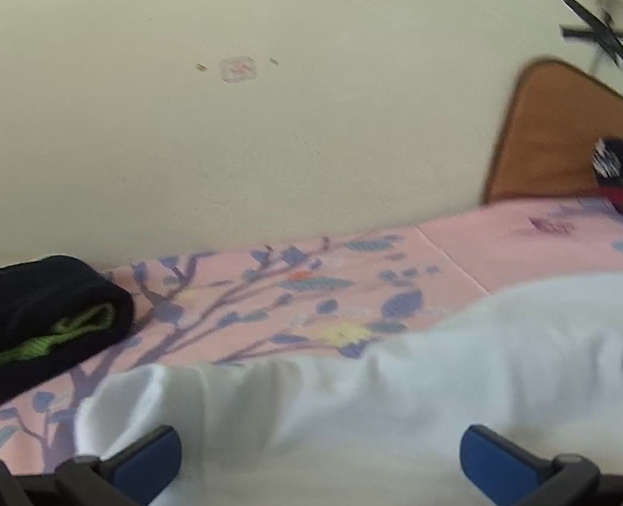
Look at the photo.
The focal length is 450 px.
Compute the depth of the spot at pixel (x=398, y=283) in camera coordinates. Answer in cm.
That's 36.3 centimeters.
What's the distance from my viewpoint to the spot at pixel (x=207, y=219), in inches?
I'd say 19.7 inches.
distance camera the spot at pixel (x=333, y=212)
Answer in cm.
Depth: 51.8 centimeters.
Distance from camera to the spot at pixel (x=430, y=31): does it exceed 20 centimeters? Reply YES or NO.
YES
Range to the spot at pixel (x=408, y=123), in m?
It's 0.498 meters away.
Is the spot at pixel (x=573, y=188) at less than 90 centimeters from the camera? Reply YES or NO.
YES
